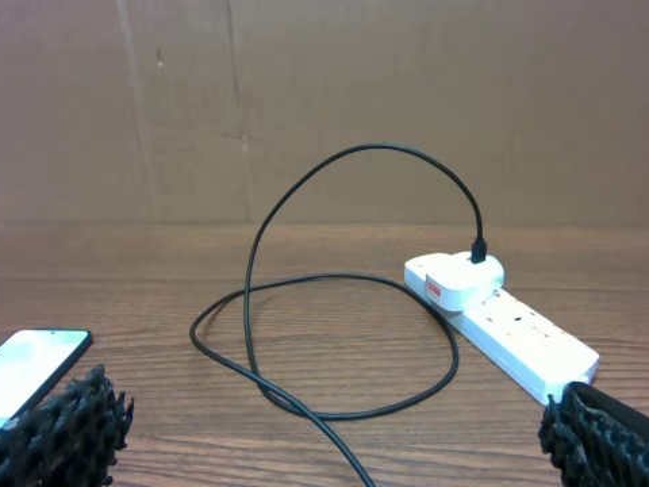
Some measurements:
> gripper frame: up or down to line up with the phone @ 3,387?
down
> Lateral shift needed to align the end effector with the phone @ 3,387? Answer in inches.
10.7 inches to the left
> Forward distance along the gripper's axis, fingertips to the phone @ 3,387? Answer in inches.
7.5 inches
